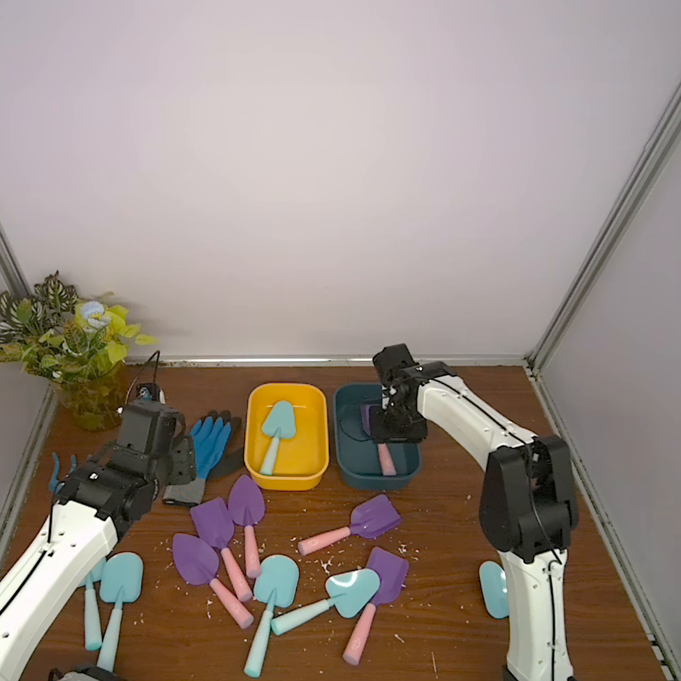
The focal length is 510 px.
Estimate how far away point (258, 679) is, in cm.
78.3
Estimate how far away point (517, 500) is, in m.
0.577
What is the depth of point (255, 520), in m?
0.964
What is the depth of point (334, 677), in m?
0.794
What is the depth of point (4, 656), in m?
0.417
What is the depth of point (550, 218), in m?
0.993
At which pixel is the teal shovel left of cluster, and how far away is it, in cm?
(281, 422), 110.5 cm
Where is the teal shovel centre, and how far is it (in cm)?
(274, 587), 88.1 cm
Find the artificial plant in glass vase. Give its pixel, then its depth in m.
(82, 343), 0.997 m
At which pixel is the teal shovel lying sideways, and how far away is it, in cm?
(349, 591), 87.6 cm
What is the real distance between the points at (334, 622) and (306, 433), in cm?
38.8
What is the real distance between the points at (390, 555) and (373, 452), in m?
0.218
